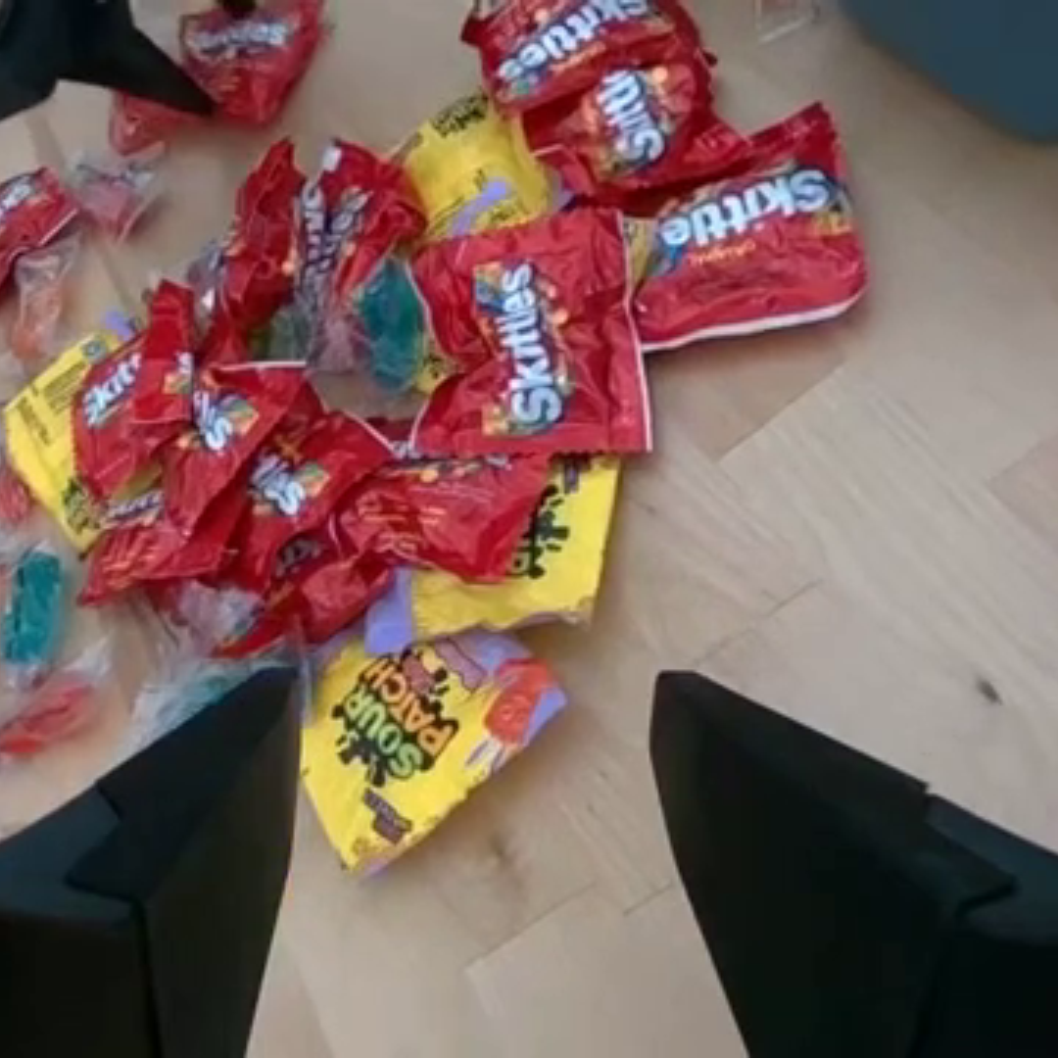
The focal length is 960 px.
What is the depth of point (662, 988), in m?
0.238
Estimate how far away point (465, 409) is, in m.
0.298
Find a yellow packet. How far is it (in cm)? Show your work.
Location: (430, 715)
Edges: (313, 802), (503, 636)
Span in the image = √((503 − 313)² + (802 − 636)²) = 252 px
Physical span ≈ 7.6 cm
Distance from the camera = focal length × physical span ÷ span in the image = 960 × 7.6 ÷ 252 = 29.0 cm
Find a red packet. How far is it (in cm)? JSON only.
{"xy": [756, 260], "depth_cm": 28.4}
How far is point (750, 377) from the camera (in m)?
0.283
